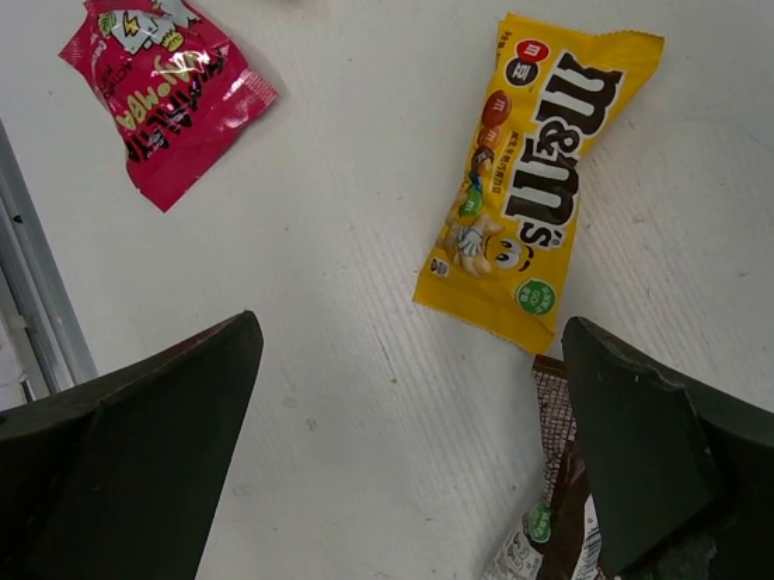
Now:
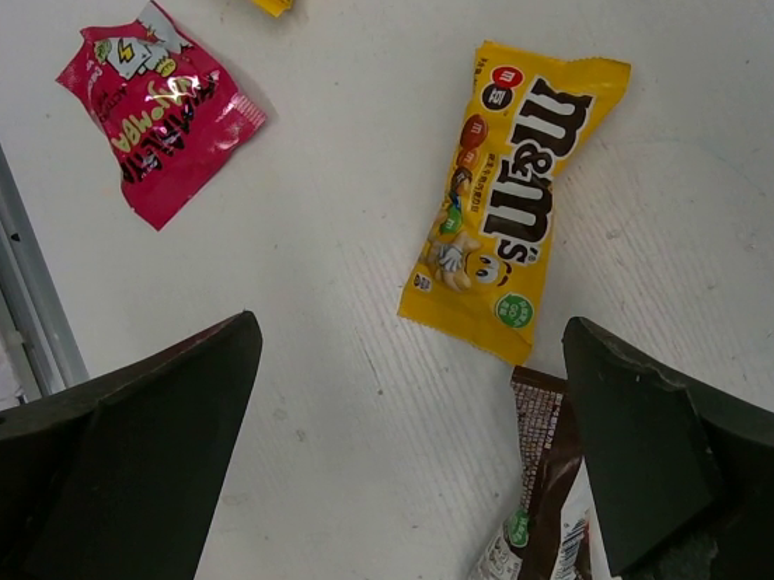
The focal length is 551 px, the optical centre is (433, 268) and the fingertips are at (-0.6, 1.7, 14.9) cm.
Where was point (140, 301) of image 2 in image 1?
[146, 286]
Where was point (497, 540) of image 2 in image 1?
[515, 534]
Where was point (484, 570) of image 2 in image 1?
[501, 566]
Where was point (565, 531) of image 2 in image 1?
[589, 527]
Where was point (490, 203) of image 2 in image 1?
[512, 184]
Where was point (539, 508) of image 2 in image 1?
[562, 503]
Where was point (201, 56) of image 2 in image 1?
[209, 30]
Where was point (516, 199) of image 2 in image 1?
[541, 180]
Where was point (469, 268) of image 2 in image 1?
[489, 252]
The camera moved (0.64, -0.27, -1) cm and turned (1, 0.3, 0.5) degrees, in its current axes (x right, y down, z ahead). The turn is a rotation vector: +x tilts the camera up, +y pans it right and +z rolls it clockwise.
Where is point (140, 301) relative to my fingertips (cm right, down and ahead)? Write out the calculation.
Same point in image 1: (146, 286)
Lens distortion: small
Without the rotation = (146, 286) rotated by (-1, -0.3, -0.5) degrees = (142, 298)
Parallax in y = 298 − 301 = -3 px, too small to triangulate
Depth ≈ 29.4 cm
Right of the camera ≈ -15.8 cm
Down from the camera ≈ 1.8 cm
From the fingertips = (right, down, depth) − fingertips = (-15.8, 1.8, 29.4) − (-0.6, 1.7, 14.9) = (-15.2, 0.1, 14.5) cm
Between the fingers? no
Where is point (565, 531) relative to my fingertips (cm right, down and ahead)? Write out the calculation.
Same point in image 1: (589, 527)
Lens distortion: small
Without the rotation = (589, 527) rotated by (-1, -0.3, -0.5) degrees = (589, 537)
Parallax in x = 589 − 565 = 24 px
Pixels from centre = 589 − 433 = 156 px
Depth = (focal length × move right − pixels from centre × move ahead) ÷ parallax = (551 × 0.64 − 156 × (-1)) ÷ 24 = (352.64 − (-156)) ÷ 24 = 508.64 ÷ 24 = 21.2 cm
Right of the camera = (x − centre x) × depth ÷ focal length = (565 − 433) × 21.2 ÷ 551 = 5.1 cm
Down from the camera = (y − centre y) × depth ÷ focal length = (531 − 268) × 21.2 ÷ 551 = 10.1 cm
From the fingertips = (right, down, depth) − fingertips = (5.1, 10.1, 21.2) − (-0.6, 1.7, 14.9) = (5.7, 8.4, 6.3) cm
Between the fingers? no
